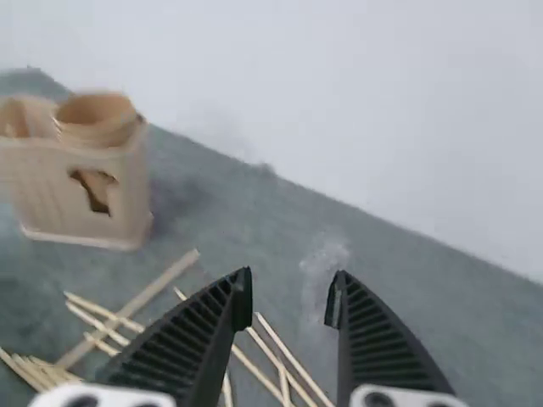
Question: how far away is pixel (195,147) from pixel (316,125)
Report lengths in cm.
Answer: Somewhere around 19.6 cm.

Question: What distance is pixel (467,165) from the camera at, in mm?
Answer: I'd say 511 mm.

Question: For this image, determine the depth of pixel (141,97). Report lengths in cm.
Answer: Approximately 65.9 cm.

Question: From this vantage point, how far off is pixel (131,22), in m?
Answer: 0.563 m.

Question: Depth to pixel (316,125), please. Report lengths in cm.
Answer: Depth: 56.1 cm.

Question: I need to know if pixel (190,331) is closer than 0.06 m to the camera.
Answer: no

